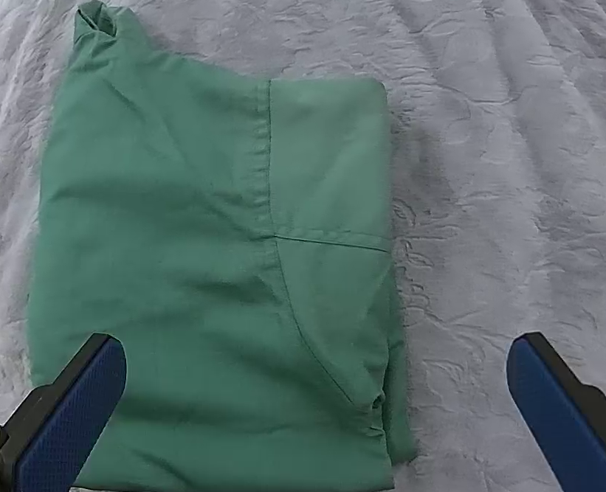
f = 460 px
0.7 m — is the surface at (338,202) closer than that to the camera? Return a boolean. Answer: True
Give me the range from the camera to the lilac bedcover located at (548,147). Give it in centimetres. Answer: 32.7 cm.
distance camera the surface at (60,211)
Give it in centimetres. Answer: 29.8 cm.
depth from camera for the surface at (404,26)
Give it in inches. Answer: 14.2 in.
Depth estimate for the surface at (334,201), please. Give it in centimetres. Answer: 30.6 cm.
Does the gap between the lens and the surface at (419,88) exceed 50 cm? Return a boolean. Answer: False
